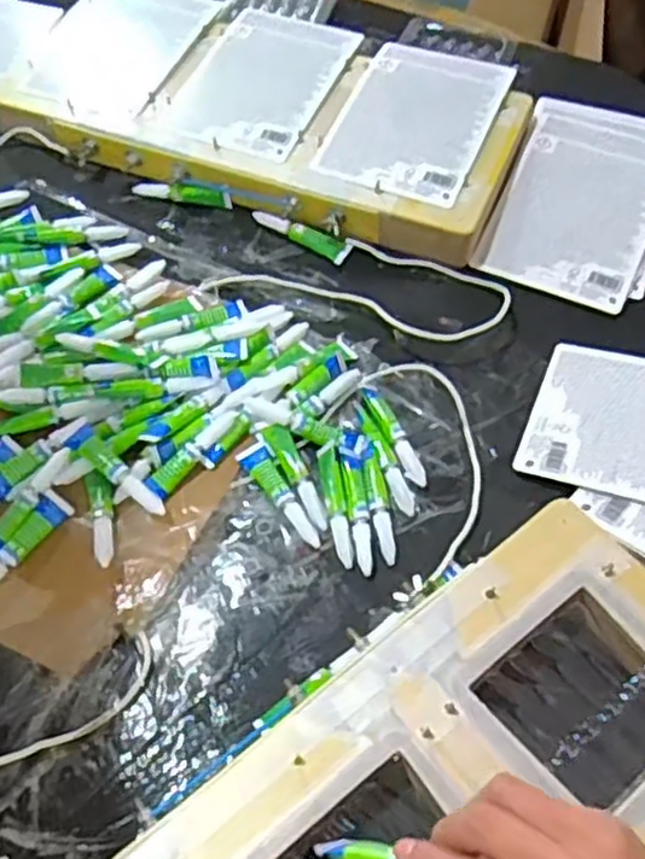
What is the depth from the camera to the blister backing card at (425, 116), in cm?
65.3
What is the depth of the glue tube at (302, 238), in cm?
63.7
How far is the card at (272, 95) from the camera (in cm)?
68.5
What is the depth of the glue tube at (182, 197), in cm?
66.2
